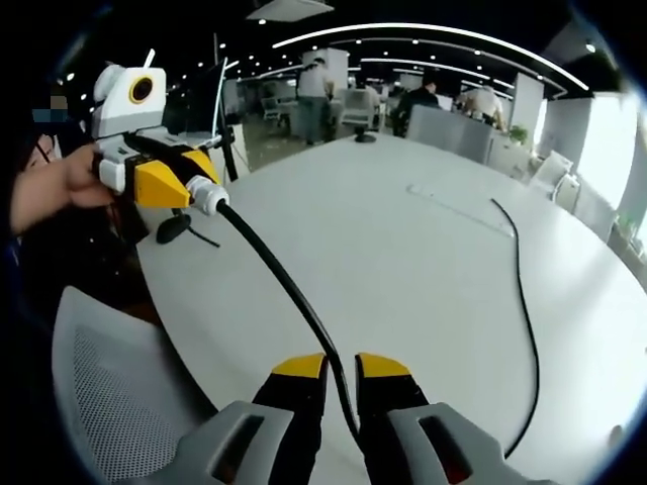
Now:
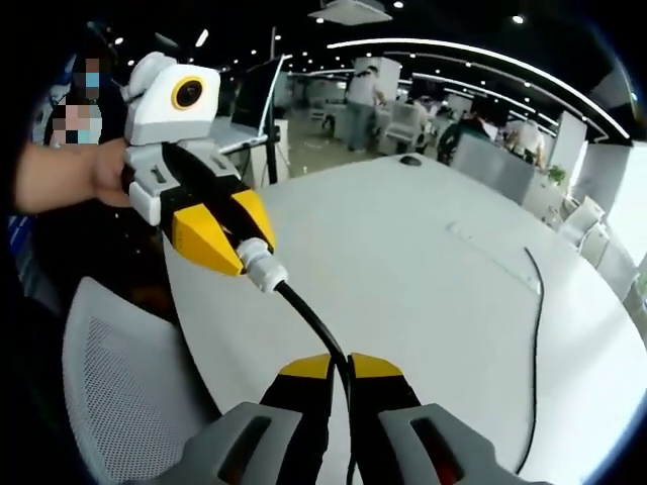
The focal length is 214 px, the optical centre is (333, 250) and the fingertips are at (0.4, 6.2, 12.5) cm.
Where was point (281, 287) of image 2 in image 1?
[229, 215]
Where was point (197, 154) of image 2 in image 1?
[153, 137]
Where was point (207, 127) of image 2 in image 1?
[160, 117]
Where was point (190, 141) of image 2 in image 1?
[146, 130]
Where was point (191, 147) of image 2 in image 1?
[147, 133]
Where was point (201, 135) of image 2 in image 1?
[155, 124]
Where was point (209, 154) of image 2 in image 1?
[163, 135]
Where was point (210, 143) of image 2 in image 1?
[163, 130]
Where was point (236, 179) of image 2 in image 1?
[185, 146]
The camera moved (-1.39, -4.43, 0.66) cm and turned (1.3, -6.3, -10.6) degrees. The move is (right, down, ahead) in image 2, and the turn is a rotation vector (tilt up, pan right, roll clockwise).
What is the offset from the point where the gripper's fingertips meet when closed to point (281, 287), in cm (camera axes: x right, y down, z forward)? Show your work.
In image 1: (229, 215)
Lens distortion: small
Corrected for the turn = (229, 215) rotated by (-1.3, 6.3, 10.6) degrees = (264, 206)
Shift in y = 206 - 287 = -81 px
Pixels from centre = 206 - 250 = -44 px
Depth = (focal length * move down - pixels from centre * move ahead) / shift = (214 * (-4.43) - (-44) * 0.66) / (-81) = (-948.02 - (-29.04)) / (-81) = -918.98 / (-81) = 11.3 cm
Right of the camera = (x - centre x) * depth / focal length = (281 - 333) * 11.3 / 214 = -2.7 cm
Down from the camera = (y - centre y) * depth / focal length = (287 - 250) * 11.3 / 214 = 2.0 cm
From the fingertips = (right, down, depth) - fingertips = (-2.7, 2.0, 11.3) - (0.4, 6.2, 12.5) = (-3.1, -4.2, -1.2) cm
Between the fingers? no
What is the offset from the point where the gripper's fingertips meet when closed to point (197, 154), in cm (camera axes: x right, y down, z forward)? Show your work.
In image 1: (153, 137)
Lens distortion: too large to triangulate
Depth by eye: about 13.2 cm
Right of the camera: about -10.8 cm
Down from the camera: about -7.7 cm
From the fingertips = (right, down, depth) - fingertips = (-10.8, -7.7, 13.2) - (0.4, 6.2, 12.5) = (-11.2, -13.9, 0.7) cm
Between the fingers? no
